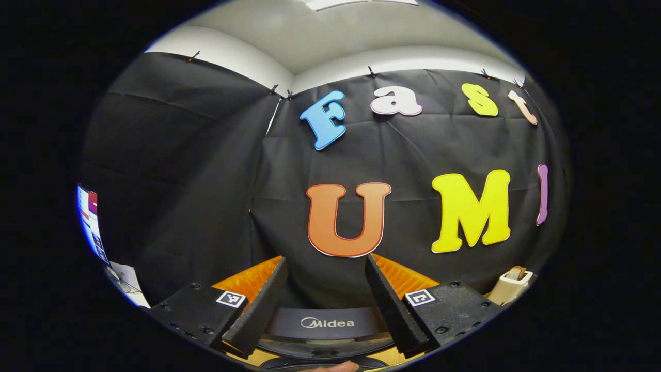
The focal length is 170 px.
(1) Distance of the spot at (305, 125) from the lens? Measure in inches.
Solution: In camera coordinates, the spot at (305, 125) has a depth of 30 inches.
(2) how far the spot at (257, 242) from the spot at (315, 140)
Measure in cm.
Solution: The spot at (257, 242) and the spot at (315, 140) are 57 centimetres apart.
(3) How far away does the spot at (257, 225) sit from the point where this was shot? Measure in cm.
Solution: From the viewpoint of this photo, the spot at (257, 225) is 63 centimetres away.
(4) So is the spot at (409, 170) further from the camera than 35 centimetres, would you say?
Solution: Yes
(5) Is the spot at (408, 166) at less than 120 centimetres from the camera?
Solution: Yes
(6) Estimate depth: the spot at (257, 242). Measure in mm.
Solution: In this image, the depth of the spot at (257, 242) is roughly 616 millimetres.
